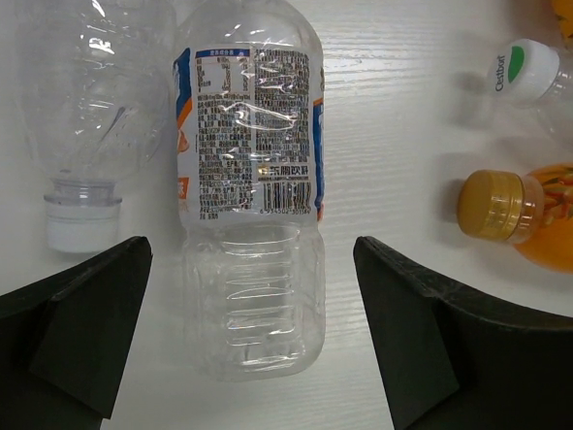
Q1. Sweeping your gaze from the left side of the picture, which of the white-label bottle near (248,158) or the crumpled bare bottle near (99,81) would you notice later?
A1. The white-label bottle

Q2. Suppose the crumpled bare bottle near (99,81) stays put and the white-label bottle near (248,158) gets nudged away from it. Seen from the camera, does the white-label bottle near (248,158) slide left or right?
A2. Right

